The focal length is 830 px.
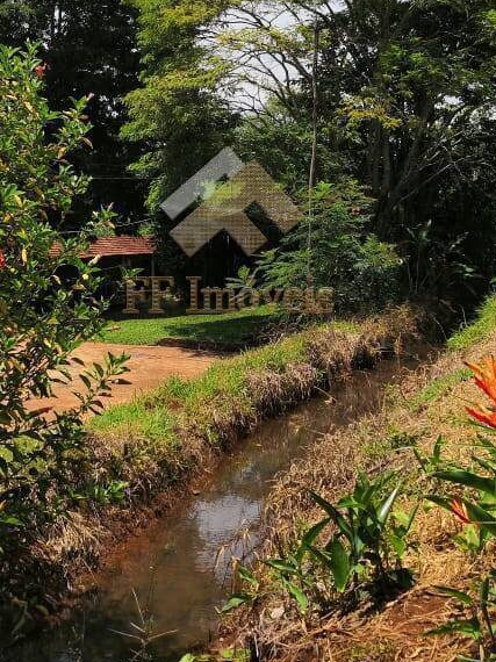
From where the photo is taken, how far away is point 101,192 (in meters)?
19.3

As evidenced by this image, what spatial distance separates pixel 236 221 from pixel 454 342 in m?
6.33

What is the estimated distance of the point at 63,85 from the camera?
17727mm

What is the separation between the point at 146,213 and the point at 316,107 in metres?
6.48

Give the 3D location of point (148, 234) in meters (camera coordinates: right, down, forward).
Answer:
(-2.13, -2.08, 17.53)

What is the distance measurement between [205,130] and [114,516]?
9.73 m

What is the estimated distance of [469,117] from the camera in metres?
14.9

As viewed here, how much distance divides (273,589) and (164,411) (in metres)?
3.54

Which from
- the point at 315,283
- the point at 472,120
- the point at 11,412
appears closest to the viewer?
the point at 11,412

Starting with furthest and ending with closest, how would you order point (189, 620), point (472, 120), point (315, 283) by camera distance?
1. point (472, 120)
2. point (315, 283)
3. point (189, 620)

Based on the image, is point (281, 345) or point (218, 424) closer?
point (218, 424)

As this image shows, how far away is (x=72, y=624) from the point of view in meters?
4.77

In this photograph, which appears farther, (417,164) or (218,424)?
(417,164)

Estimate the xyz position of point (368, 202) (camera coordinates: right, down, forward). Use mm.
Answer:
(1893, -2030, 13028)

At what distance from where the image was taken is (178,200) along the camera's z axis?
16731 mm

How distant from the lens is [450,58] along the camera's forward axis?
1334 centimetres

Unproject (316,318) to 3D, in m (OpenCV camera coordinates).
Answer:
(0.99, -0.19, 12.16)

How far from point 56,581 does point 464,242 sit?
14.0m

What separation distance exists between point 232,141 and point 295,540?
10816 mm

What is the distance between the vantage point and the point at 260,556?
4.42m

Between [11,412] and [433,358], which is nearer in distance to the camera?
[11,412]

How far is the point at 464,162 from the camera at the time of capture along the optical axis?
50.6ft

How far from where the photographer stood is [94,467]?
554 cm
